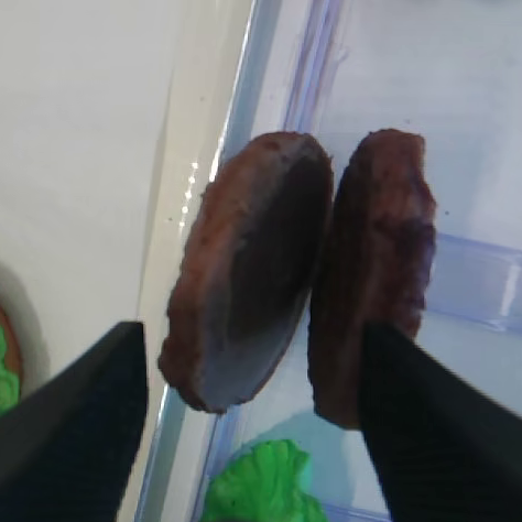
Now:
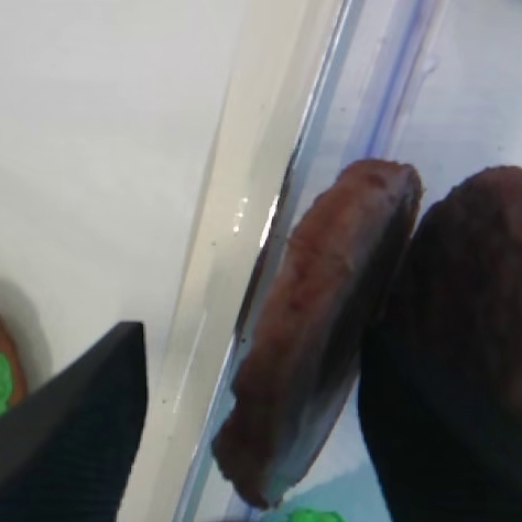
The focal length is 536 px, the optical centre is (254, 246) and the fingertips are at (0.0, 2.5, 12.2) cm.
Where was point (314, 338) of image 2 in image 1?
[221, 263]
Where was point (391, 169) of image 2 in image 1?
[289, 137]
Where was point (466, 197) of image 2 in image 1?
[358, 158]
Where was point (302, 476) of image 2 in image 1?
[249, 398]
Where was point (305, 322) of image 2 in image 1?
[212, 251]
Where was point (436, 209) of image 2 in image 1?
[346, 173]
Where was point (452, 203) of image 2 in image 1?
[352, 165]
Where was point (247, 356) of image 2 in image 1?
[175, 285]
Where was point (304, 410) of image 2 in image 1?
[223, 322]
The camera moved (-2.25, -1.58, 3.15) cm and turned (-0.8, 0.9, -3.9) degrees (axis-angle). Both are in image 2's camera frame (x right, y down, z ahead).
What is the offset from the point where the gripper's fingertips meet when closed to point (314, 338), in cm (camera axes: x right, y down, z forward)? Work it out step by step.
Same point in image 1: (221, 263)
Lens distortion: small
With the camera's turn undone = (221, 263) rotated by (0.8, -0.9, 3.9) degrees = (212, 253)
Shift in x = 212 - 314 = -102 px
Pixels from centre = 212 - 254 = -42 px
Depth = (focal length × move right - pixels from centre × move ahead) / shift = (536 × (-2.25) - (-42) × 3.15) / (-102) = (-1206 - (-132.3)) / (-102) = -1073.7 / (-102) = 10.5 cm
Right of the camera = (x - centre x) × depth / focal length = (314 - 254) × 10.5 / 536 = 1.2 cm
Down from the camera = (y - centre y) × depth / focal length = (338 - 246) × 10.5 / 536 = 1.8 cm
From the fingertips = (right, down, depth) - fingertips = (1.2, 1.8, 10.5) - (0.0, 2.5, 12.2) = (1.2, -0.7, -1.7) cm
Between the fingers? maybe
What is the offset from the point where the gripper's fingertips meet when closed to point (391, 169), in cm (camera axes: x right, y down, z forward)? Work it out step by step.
Same point in image 1: (289, 137)
Lens distortion: small
With the camera's turn undone = (289, 137) rotated by (0.8, -0.9, 3.9) degrees = (288, 132)
Shift in x = 288 - 391 = -103 px
Pixels from centre = 288 - 254 = 34 px
Depth = (focal length × move right - pixels from centre × move ahead) / shift = (536 × (-2.25) - 34 × 3.15) / (-103) = (-1206 - 107.1) / (-103) = -1313.1 / (-103) = 12.7 cm
Right of the camera = (x - centre x) × depth / focal length = (391 - 254) × 12.7 / 536 = 3.2 cm
Down from the camera = (y - centre y) × depth / focal length = (169 - 246) × 12.7 / 536 = -1.8 cm
From the fingertips = (right, down, depth) - fingertips = (3.2, -1.8, 12.7) - (0.0, 2.5, 12.2) = (3.2, -4.3, 0.5) cm
Between the fingers? no
